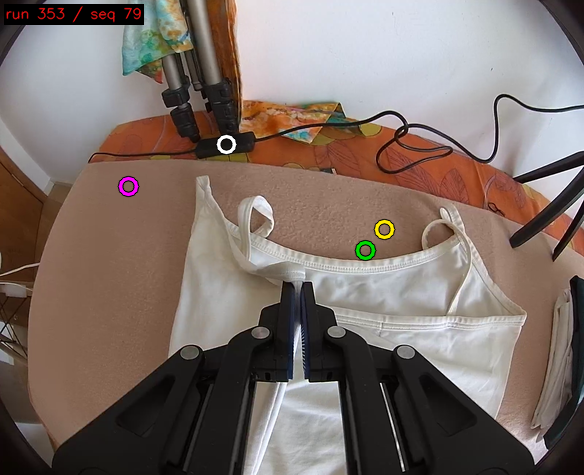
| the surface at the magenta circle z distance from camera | 0.22 m |
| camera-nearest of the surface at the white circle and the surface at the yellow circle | The surface at the yellow circle |
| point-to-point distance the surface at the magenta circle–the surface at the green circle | 0.27 m |
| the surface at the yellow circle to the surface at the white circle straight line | 0.17 m |
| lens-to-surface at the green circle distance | 0.17 m |
